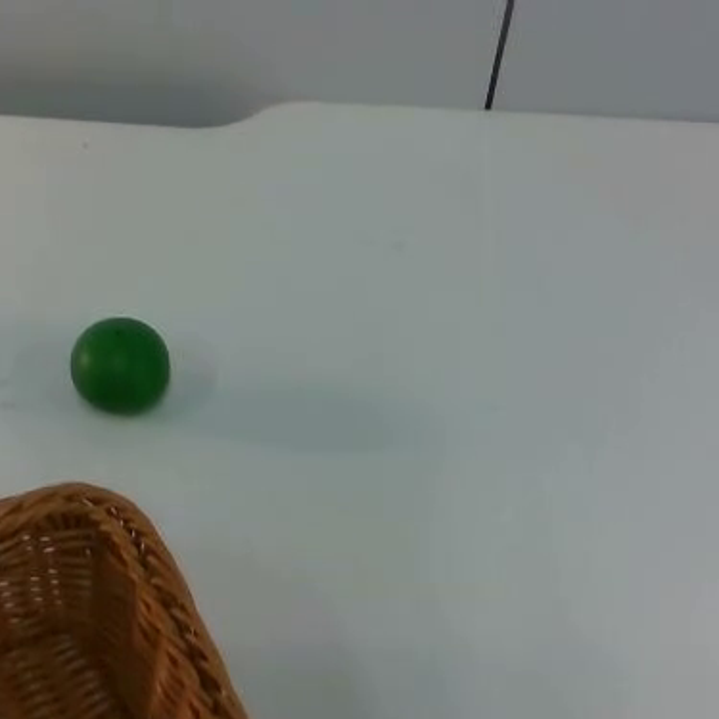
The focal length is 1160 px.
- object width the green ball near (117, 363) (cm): 4.3
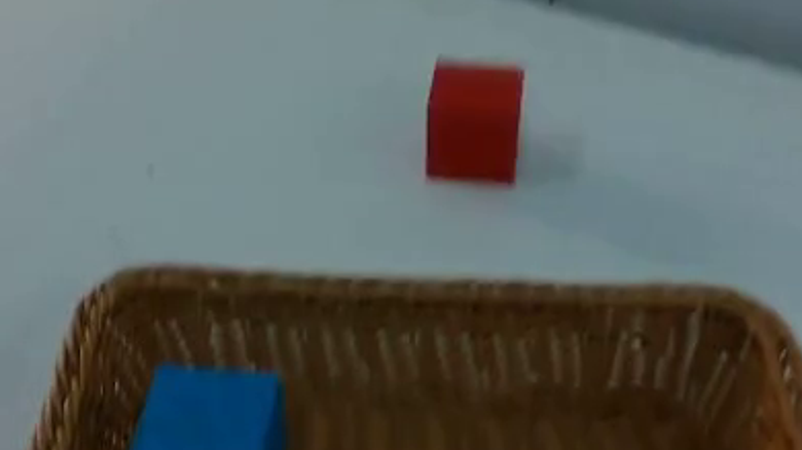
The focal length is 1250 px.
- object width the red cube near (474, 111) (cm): 4.8
